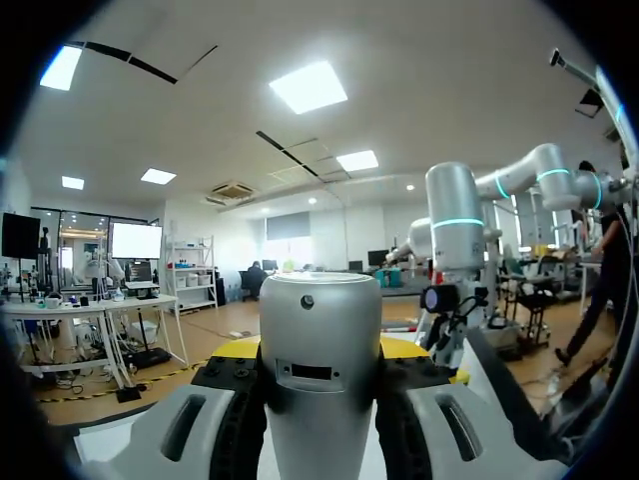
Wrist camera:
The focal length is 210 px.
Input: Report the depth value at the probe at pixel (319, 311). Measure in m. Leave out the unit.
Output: 0.07
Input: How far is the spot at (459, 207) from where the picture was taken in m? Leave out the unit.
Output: 0.28
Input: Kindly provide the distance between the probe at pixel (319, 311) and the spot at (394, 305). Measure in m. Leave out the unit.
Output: 4.18
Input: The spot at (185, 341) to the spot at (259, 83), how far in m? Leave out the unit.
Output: 3.18
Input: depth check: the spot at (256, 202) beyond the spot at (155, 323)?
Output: yes
